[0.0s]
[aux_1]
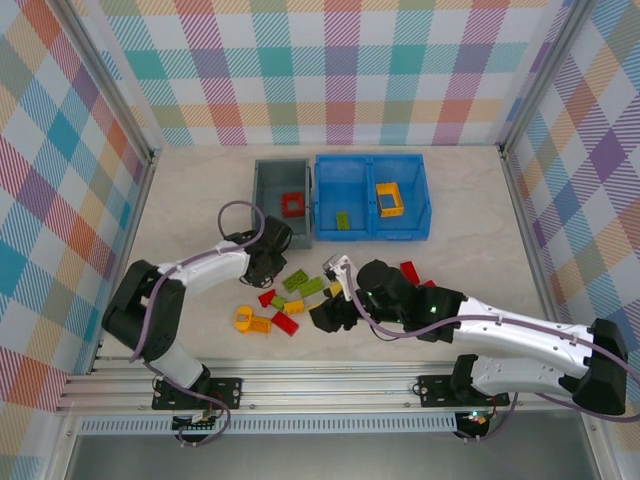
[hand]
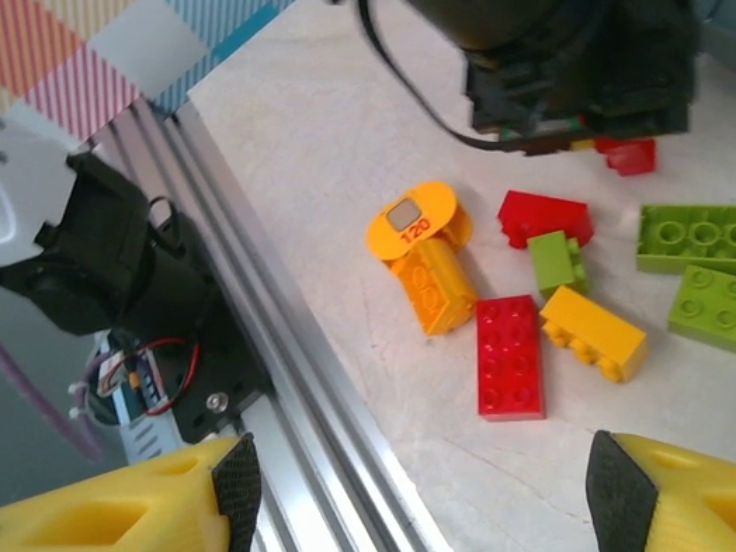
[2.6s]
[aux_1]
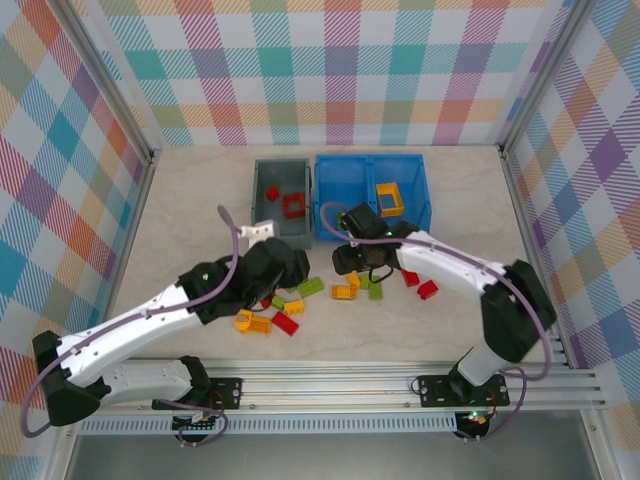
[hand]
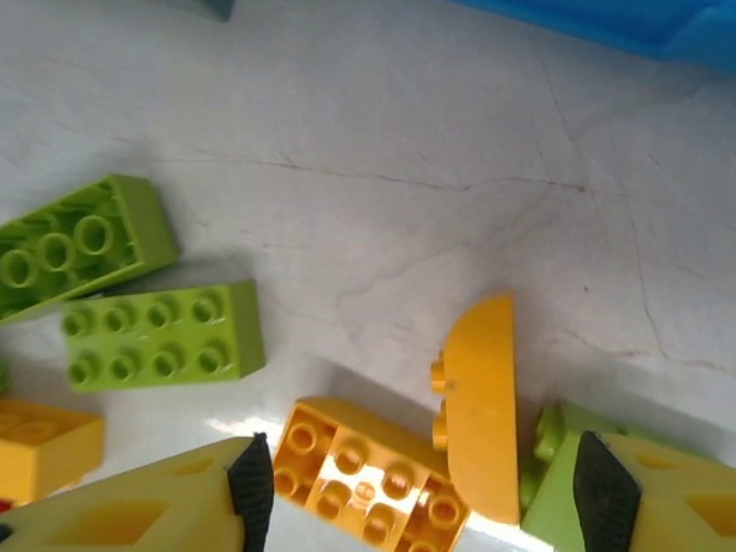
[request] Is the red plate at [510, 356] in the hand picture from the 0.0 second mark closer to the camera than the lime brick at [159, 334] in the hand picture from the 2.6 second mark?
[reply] No.
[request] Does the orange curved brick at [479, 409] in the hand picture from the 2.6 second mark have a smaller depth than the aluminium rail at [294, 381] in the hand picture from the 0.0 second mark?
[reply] Yes.
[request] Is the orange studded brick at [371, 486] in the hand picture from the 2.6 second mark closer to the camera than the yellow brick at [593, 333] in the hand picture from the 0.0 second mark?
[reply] Yes.
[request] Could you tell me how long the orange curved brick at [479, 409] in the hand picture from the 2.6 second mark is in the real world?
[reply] 57 mm.
